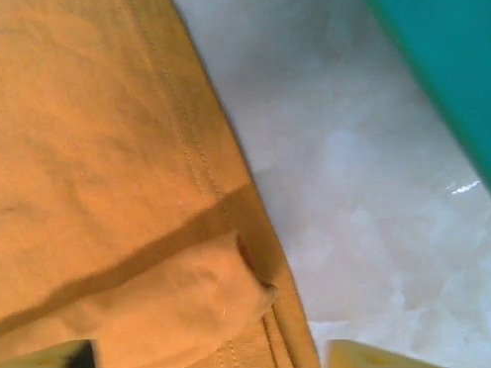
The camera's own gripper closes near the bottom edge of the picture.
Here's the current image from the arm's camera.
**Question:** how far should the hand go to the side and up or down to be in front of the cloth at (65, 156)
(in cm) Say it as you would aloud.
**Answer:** Left seven centimetres and up two centimetres

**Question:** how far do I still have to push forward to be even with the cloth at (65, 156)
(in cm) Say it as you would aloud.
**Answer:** Eleven centimetres

